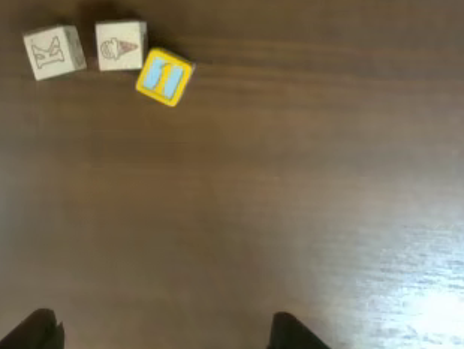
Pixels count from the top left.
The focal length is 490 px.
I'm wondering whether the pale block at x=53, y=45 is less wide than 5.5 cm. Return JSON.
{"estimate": true}
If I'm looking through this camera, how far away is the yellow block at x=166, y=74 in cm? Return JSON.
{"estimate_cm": 32.6}
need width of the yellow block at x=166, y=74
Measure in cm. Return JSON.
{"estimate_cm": 3.0}
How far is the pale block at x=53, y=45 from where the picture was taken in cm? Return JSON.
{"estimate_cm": 33.0}
